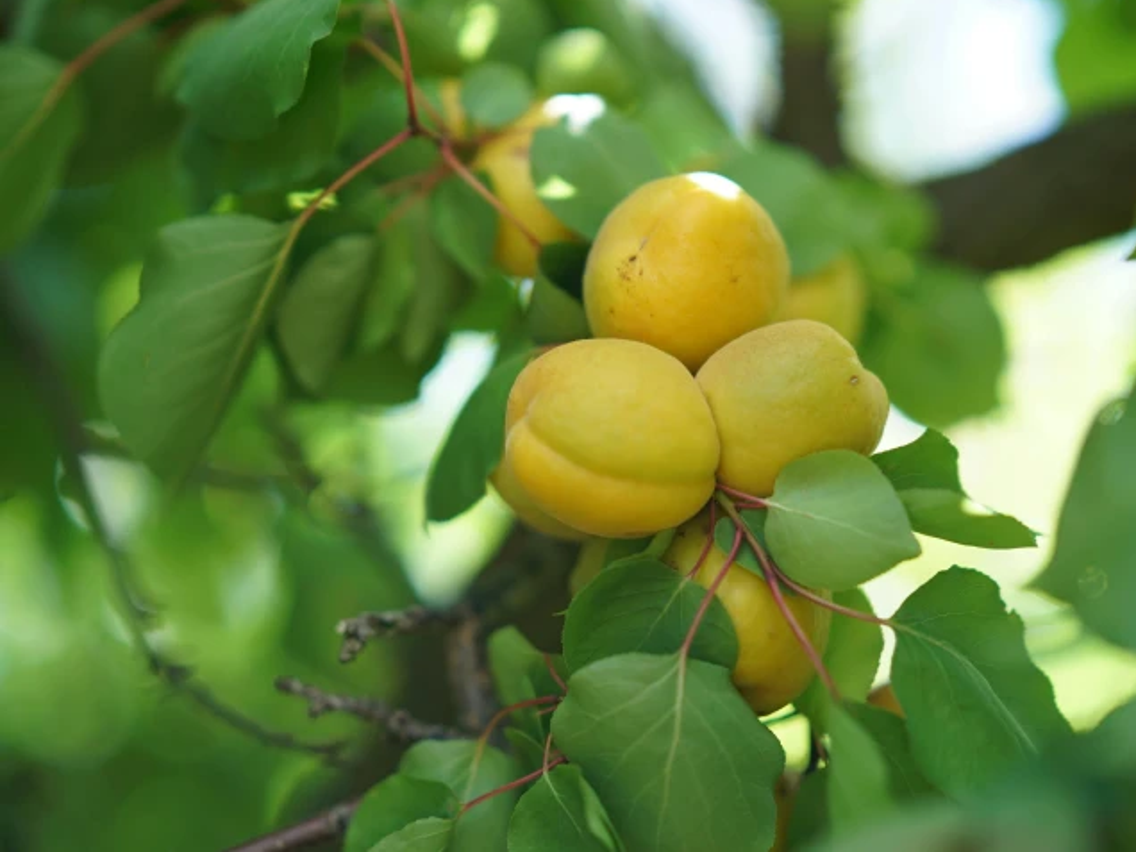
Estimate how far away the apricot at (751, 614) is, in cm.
39.0
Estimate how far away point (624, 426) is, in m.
0.384
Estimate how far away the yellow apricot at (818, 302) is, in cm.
49.5
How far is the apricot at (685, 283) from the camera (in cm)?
40.7
